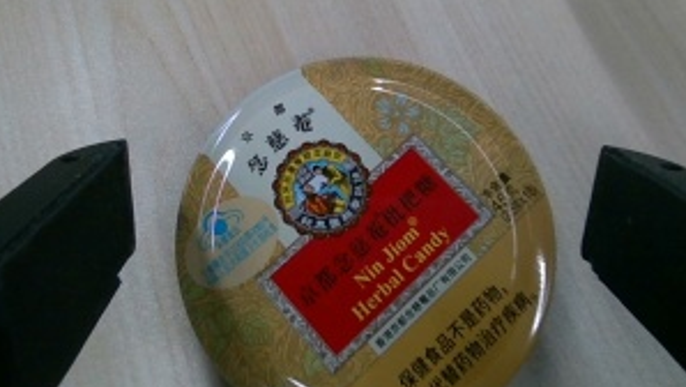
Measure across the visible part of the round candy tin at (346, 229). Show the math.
True size ≈ 7.0 cm
Endpoints: (178, 229), (551, 229)
Apparent size = 551 − 178 = 373 px
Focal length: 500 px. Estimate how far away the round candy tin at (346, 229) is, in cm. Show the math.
Distance from the camera = focal length × true size ÷ apparent size = 500 × 7.0 ÷ 373 = 9.4 cm
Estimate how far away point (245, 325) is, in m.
0.09
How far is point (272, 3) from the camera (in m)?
0.13
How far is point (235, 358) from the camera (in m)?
0.09
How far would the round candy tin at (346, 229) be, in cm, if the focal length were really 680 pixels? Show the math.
Distance from the camera = focal length × true size ÷ apparent size = 680 × 7.0 ÷ 373 = 12.8 cm
